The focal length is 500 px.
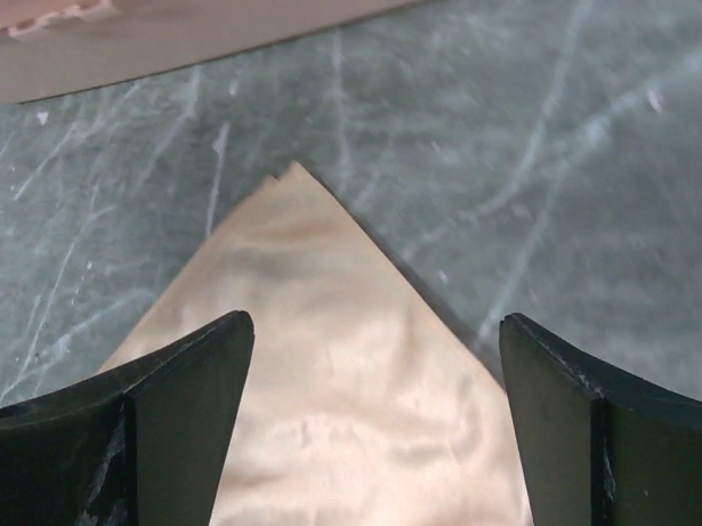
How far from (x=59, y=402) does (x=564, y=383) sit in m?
0.088

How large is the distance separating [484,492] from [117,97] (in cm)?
36.9

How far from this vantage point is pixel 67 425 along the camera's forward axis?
7.3 centimetres

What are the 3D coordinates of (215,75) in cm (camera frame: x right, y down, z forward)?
(-9.3, -12.9, 35.0)

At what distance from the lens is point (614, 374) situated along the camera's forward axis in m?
0.089

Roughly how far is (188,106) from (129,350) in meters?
0.173

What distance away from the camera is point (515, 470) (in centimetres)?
24.2

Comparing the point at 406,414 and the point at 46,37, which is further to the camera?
the point at 46,37

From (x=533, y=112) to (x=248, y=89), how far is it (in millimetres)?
187

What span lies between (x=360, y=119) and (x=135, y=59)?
15.8 cm

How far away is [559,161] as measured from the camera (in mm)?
251

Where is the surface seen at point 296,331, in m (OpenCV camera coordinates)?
(-0.032, 0.041, 0.302)

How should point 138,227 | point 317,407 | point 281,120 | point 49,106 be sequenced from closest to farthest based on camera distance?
point 317,407 → point 281,120 → point 138,227 → point 49,106

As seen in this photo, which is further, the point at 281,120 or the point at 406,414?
the point at 281,120

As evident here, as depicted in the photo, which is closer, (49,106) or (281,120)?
(281,120)

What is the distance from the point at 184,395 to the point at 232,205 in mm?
241

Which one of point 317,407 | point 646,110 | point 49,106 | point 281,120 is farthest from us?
point 49,106

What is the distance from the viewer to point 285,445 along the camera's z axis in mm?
296

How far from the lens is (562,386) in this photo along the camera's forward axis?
86 millimetres

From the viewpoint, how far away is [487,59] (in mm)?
273

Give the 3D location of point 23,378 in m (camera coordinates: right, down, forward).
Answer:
(-0.244, 0.086, 0.390)

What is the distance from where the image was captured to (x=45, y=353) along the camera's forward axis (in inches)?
15.12

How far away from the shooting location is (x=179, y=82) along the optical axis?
36.2 cm
